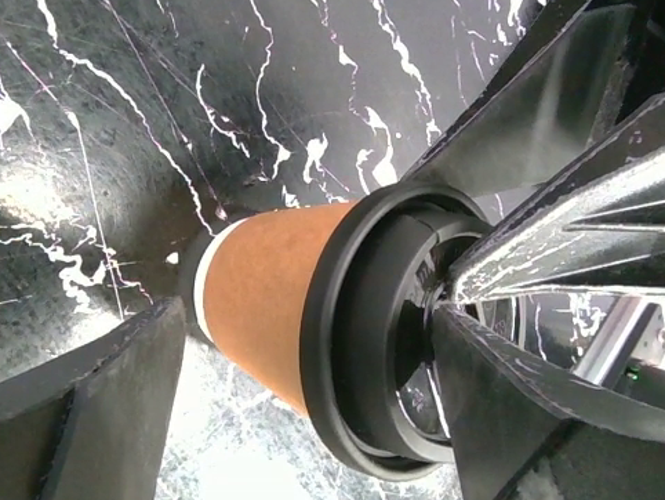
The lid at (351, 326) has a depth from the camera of 5.4 inches.
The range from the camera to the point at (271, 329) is 6.1 inches.
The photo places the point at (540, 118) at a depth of 6.7 inches.
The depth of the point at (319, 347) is 5.3 inches.
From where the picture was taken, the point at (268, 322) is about 6.1 inches away.
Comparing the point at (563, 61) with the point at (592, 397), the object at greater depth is the point at (563, 61).
